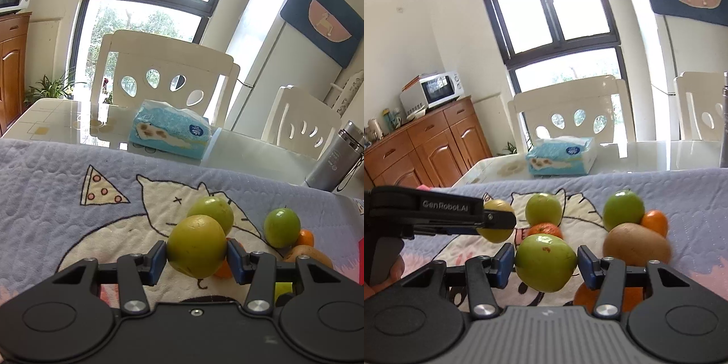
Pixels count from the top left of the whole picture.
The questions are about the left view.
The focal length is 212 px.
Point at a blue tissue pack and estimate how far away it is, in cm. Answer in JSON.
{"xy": [170, 131], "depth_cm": 32.7}
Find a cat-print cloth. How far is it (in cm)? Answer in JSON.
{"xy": [39, 199], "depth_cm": 17.7}
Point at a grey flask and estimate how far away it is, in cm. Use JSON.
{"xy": [337, 157], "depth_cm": 38.7}
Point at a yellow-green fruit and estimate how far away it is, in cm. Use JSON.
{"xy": [197, 246], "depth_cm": 12.5}
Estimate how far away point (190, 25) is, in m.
1.256
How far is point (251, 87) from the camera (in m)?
0.970
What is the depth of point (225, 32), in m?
1.251
